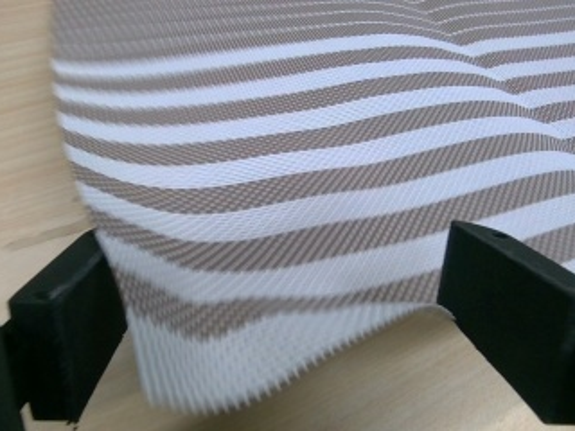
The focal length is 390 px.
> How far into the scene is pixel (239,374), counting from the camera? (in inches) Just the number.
4.3
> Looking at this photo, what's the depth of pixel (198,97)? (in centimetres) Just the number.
18.8
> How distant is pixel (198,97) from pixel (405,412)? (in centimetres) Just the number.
16.0
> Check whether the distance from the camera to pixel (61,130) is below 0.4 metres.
Yes.
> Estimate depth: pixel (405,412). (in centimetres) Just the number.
14.0
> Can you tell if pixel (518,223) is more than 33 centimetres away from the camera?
No.
